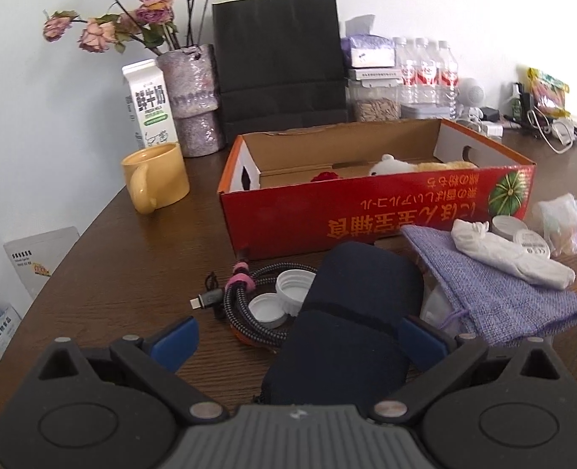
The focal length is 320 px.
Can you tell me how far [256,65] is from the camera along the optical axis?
0.572 m

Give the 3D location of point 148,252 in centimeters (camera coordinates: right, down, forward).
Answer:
(-16.1, 2.0, 33.6)

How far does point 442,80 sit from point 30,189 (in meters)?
1.238

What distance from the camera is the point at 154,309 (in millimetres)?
252

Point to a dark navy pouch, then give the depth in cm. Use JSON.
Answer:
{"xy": [342, 318], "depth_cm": 16.8}

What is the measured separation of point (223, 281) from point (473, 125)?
0.665 metres

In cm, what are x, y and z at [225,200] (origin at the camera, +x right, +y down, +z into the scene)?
(-5.2, -2.8, 25.7)

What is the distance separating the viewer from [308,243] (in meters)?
0.286

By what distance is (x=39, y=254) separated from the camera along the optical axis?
0.867m

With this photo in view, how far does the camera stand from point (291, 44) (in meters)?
0.552

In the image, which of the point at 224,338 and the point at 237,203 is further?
the point at 237,203

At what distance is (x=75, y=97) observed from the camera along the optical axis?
64.3 centimetres

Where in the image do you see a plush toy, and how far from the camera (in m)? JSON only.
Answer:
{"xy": [390, 164], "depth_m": 0.339}

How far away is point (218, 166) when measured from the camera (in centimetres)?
57.6

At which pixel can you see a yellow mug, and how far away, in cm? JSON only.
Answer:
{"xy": [156, 176], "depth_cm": 41.2}

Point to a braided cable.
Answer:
[245, 308]

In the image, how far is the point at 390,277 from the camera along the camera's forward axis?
19.3 centimetres

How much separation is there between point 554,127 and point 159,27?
0.978 meters

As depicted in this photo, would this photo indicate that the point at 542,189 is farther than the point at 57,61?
No

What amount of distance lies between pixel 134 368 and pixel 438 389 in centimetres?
7.8

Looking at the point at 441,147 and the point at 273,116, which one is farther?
the point at 273,116
